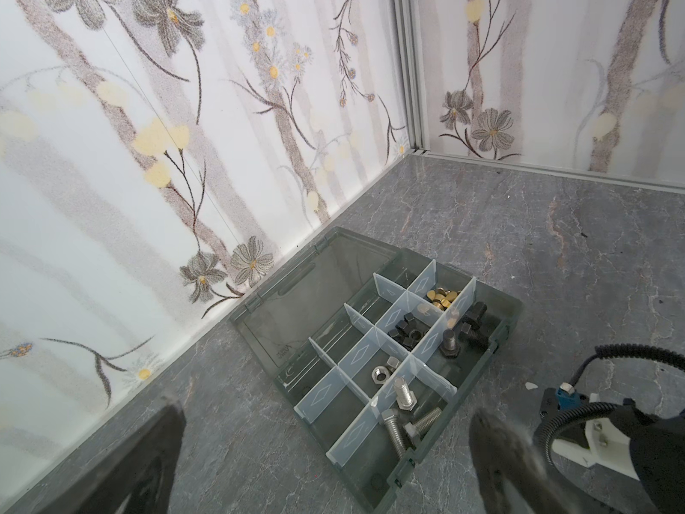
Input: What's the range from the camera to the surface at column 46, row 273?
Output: 402 millimetres.
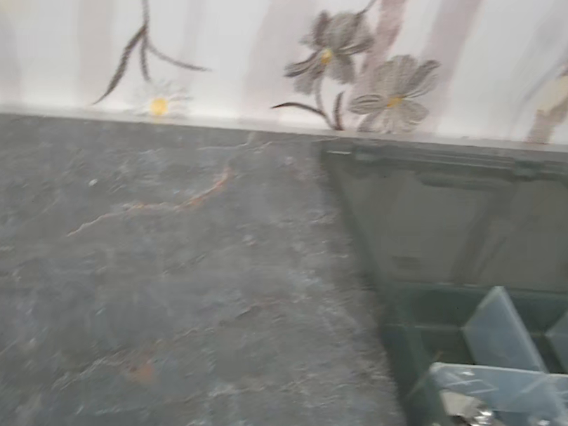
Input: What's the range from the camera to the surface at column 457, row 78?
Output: 613 millimetres.
